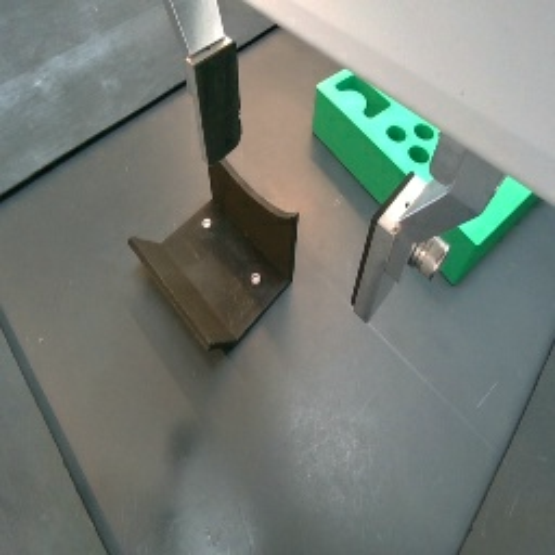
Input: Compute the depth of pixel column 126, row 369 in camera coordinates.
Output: 0.30 metres
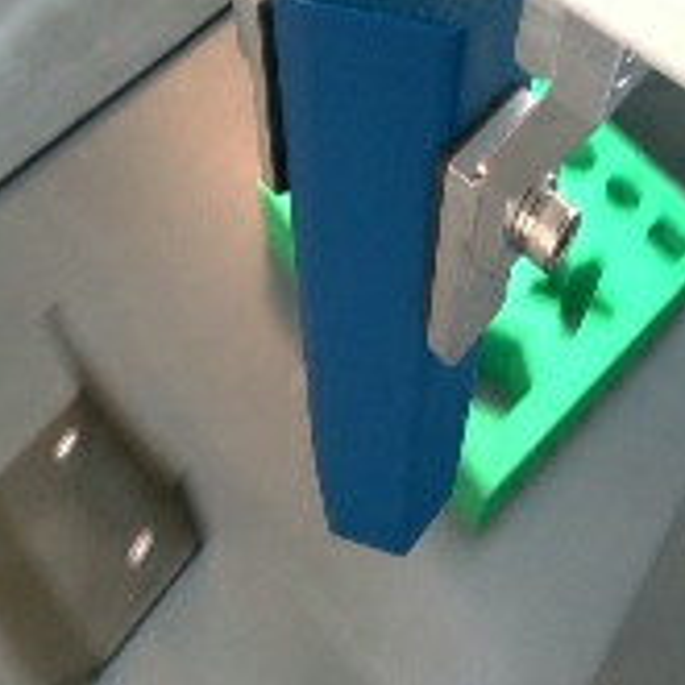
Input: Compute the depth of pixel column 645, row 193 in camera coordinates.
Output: 0.46 metres
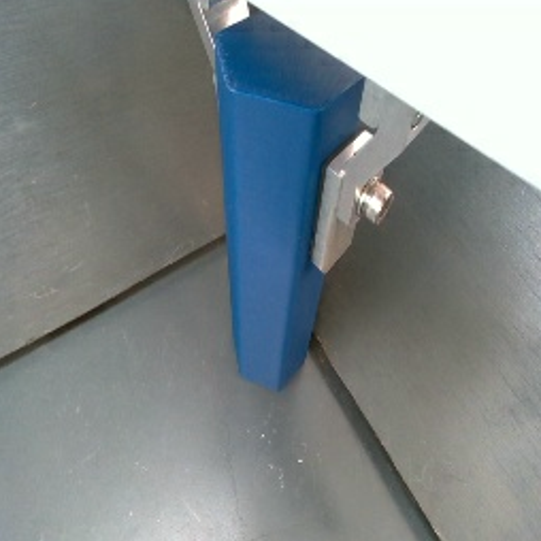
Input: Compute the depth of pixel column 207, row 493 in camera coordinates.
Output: 0.18 metres
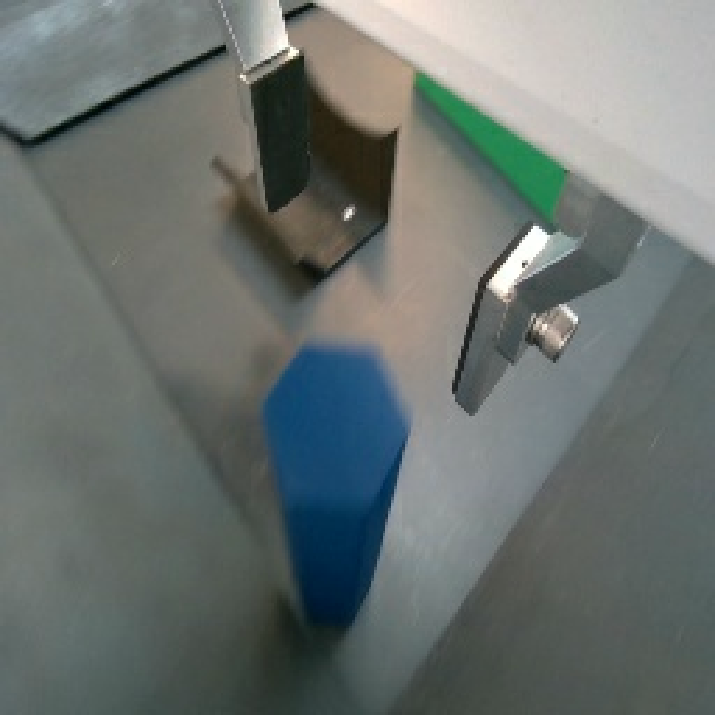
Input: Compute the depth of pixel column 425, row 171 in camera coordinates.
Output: 0.44 metres
